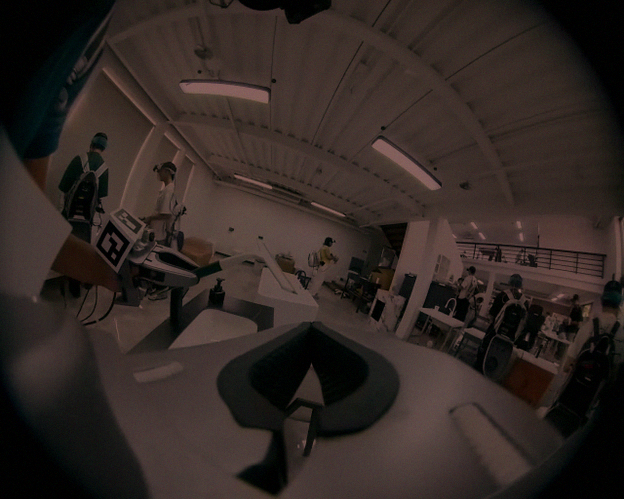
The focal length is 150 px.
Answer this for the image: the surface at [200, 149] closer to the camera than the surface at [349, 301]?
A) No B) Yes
B
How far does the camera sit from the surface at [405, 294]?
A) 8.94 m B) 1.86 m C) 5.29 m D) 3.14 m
D
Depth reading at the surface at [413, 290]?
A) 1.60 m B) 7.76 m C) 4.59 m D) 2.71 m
D
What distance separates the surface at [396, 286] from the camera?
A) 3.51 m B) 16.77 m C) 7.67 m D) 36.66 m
A
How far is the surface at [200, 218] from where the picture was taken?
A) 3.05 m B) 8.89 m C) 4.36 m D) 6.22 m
C
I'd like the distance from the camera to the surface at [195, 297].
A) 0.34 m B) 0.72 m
B
